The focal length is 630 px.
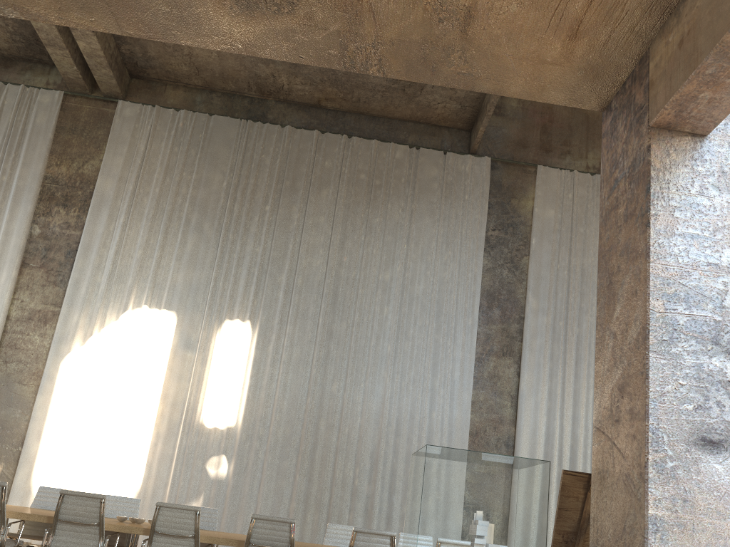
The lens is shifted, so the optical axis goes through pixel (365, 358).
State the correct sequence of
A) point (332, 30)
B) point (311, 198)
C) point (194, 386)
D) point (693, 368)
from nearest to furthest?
point (693, 368), point (332, 30), point (194, 386), point (311, 198)

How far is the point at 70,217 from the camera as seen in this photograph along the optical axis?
39.8 feet

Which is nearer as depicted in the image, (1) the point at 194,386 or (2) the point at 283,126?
(1) the point at 194,386

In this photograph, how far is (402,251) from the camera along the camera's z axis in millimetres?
12233

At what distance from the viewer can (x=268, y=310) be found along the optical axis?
38.6ft

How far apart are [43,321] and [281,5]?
32.0 ft

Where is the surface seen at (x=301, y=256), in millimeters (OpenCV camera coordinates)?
(-1229, -1955, 12070)

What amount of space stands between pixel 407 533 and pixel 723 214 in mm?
35412

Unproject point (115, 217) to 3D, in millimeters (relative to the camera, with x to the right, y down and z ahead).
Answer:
(-4802, -2711, 12073)

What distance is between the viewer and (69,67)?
12064 millimetres

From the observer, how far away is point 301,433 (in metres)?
11.3

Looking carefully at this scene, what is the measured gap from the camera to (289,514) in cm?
1091

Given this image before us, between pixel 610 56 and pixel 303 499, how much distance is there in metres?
8.85

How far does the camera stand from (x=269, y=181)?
12490mm

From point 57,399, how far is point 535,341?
881cm

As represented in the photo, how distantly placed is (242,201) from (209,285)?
1860mm

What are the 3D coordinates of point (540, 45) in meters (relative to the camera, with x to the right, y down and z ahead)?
(1.02, -1.82, 3.65)

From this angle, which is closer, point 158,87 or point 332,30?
point 332,30

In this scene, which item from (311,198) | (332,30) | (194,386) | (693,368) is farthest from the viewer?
(311,198)

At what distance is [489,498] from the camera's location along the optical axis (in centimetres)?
5593

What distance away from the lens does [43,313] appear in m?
11.6

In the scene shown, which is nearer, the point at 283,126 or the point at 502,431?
the point at 502,431

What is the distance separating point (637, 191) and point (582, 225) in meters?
9.93
